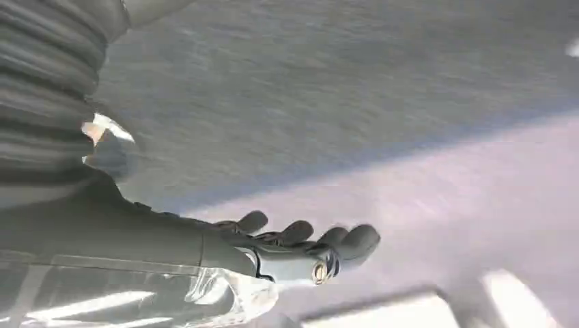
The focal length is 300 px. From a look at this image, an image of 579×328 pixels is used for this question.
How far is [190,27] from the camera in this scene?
0.717 metres

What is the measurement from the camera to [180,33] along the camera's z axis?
722 millimetres

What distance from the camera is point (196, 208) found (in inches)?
45.44

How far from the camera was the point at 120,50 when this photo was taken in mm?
724

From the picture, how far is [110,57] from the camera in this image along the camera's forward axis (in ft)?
2.401

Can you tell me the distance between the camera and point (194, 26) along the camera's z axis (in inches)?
28.23

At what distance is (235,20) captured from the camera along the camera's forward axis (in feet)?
2.383

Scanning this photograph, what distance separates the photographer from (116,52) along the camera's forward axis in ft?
2.382

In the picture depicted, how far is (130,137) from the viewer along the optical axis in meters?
0.889
